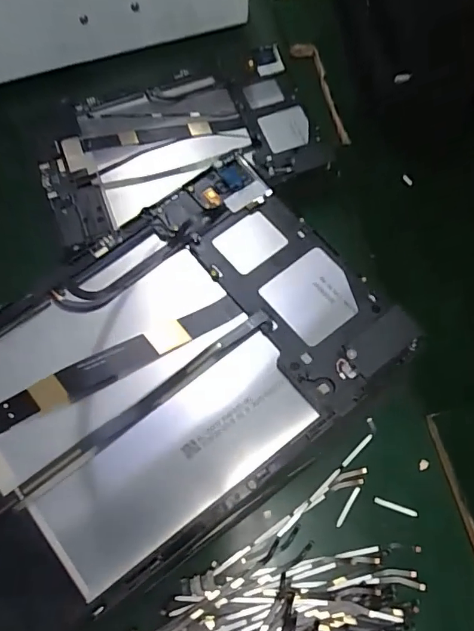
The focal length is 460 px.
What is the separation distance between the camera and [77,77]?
1.664 ft

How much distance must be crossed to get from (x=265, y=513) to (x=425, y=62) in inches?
14.76

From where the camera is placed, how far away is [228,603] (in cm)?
28.4

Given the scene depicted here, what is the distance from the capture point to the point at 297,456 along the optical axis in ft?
1.08

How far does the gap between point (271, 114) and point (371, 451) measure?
306 mm

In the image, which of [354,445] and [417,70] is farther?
[417,70]

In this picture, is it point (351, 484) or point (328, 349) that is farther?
point (351, 484)

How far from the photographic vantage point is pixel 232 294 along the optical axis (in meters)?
0.24

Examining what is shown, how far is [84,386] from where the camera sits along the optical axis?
21.9cm

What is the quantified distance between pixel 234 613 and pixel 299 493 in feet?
0.31

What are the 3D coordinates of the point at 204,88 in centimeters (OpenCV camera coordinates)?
(-3.0, -19.9, 46.5)

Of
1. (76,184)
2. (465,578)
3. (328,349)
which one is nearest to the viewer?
(328,349)

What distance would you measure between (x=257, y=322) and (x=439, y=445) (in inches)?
7.87

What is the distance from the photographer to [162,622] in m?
0.28

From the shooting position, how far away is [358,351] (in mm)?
220

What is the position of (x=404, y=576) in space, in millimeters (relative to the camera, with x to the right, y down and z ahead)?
(116, 181, 293)

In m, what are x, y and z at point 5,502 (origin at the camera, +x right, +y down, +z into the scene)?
(-0.103, 0.084, 0.190)

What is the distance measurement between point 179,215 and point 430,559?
0.918 ft

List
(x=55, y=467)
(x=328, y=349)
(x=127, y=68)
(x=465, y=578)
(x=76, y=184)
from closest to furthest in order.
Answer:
(x=55, y=467)
(x=328, y=349)
(x=465, y=578)
(x=76, y=184)
(x=127, y=68)

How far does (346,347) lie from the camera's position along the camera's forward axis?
221mm

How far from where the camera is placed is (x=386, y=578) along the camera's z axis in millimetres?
292

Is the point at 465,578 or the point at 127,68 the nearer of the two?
the point at 465,578
